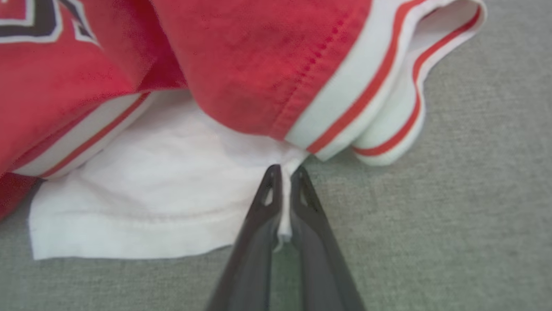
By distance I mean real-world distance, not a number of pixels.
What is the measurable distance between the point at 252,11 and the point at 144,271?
0.319 feet

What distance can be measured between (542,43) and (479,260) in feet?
0.375

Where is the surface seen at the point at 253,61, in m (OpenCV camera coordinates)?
(-0.006, -0.024, 0.066)

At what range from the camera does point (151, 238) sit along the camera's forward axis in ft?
0.331

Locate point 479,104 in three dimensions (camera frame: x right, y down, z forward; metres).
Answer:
(0.088, -0.022, 0.106)

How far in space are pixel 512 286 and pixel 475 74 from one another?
0.290ft

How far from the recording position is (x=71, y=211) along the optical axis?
0.348 feet

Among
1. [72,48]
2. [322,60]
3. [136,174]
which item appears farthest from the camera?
[136,174]

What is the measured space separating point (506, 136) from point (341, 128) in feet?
0.258

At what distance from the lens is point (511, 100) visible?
4.13 inches

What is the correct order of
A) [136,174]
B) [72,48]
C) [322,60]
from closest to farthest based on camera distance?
[322,60]
[72,48]
[136,174]

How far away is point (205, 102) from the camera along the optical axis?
77 millimetres

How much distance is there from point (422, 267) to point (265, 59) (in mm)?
84

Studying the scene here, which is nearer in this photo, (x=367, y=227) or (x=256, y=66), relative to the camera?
(x=256, y=66)

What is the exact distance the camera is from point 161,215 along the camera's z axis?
10.3cm

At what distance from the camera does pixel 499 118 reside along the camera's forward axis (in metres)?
0.102

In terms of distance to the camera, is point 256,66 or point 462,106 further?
point 462,106

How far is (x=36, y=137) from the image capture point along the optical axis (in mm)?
84

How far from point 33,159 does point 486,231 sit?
16.3cm

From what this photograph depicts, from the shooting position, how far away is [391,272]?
8.6 cm

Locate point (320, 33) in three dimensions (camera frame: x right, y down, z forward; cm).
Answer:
(1.1, -2.9, 6.1)

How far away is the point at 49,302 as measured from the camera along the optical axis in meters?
0.100

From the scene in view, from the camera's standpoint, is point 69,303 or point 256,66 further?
point 69,303
